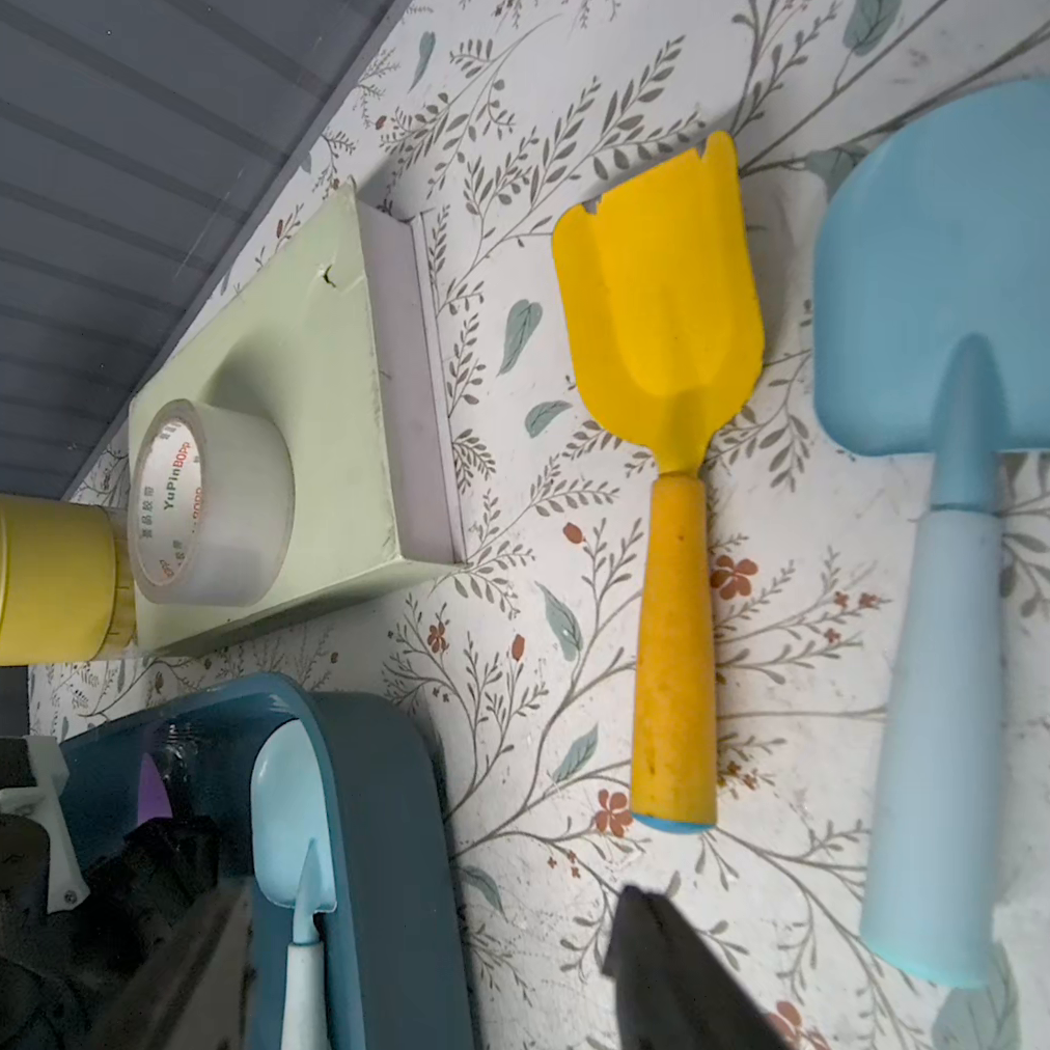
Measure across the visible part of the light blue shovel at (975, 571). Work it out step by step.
Physical size ≈ 20.0 cm
Edges: (956, 986), (998, 86)
Size in pixels = √((998 - 956)² + (986 - 86)²) = 901 px
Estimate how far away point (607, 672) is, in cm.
25.7
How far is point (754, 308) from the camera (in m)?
0.21
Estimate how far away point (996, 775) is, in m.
0.16
